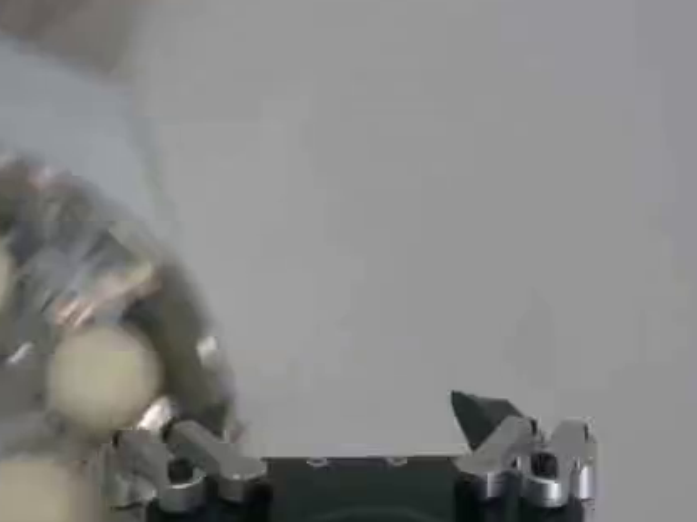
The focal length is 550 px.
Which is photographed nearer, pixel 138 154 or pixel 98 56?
pixel 138 154

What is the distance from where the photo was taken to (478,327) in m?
0.451

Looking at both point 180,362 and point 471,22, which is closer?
point 180,362

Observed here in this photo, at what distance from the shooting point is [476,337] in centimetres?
45.1

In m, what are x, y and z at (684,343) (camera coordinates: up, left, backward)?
(-0.054, -0.217, -0.362)

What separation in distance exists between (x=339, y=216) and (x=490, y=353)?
0.207m

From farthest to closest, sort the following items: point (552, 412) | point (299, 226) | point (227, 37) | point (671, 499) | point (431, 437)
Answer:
point (227, 37) → point (299, 226) → point (431, 437) → point (552, 412) → point (671, 499)

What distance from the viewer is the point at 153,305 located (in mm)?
386

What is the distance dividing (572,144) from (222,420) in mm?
326

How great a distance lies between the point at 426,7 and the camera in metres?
0.525

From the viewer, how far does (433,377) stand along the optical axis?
0.469 meters

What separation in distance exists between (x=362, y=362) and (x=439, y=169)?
190 mm

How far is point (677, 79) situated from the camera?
0.389 meters

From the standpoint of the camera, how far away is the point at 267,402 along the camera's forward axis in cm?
58.5

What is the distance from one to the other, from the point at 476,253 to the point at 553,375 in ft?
0.374

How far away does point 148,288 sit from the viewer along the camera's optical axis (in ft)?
1.268

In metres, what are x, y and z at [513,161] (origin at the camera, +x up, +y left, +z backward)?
(0.080, -0.133, -0.453)

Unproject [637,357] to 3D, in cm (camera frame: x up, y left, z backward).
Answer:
(-6.5, -19.5, -37.7)

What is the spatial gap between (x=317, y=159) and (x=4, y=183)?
31.5cm

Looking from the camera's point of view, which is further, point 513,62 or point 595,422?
point 513,62

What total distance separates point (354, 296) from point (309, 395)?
113 mm

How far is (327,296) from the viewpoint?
555 millimetres

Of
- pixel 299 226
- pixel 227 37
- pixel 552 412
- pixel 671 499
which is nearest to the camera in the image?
pixel 671 499
